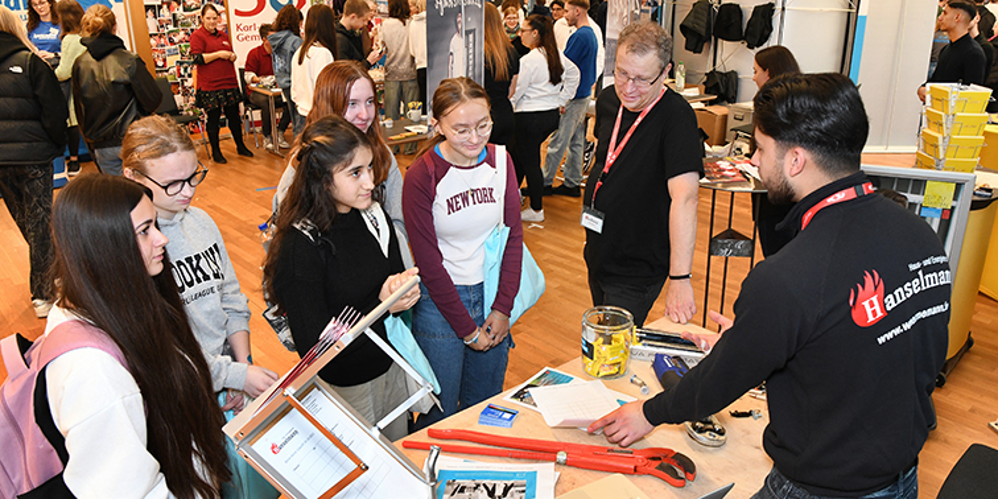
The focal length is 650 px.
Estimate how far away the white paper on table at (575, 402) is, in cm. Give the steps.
Endpoints: (537, 408), (617, 398)
Actual size ≈ 21.4 cm
Size in pixels = √((617 - 537)² + (408 - 398)²) = 81 px
Distance = focal length × actual size / size in pixels = 650 × 21.4 / 81 = 171.7 cm
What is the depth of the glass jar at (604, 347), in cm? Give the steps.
Endpoints: (607, 306), (607, 379)
Actual size ≈ 21.2 cm
Size in pixels = 379 - 306 = 73 px
Distance = focal length × actual size / size in pixels = 650 × 21.2 / 73 = 188.8 cm
